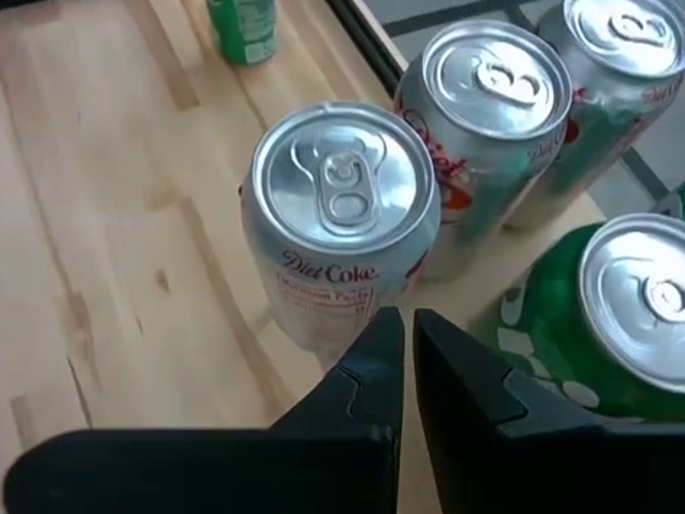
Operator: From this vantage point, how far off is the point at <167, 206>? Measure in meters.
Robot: 0.434 m
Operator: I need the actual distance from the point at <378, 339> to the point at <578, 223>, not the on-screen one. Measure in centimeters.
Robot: 24.2 cm
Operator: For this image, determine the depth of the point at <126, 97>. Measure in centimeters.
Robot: 48.2 cm
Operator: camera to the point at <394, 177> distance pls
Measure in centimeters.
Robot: 14.2 cm
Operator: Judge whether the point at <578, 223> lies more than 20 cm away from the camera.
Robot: yes
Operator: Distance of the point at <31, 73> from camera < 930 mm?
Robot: yes
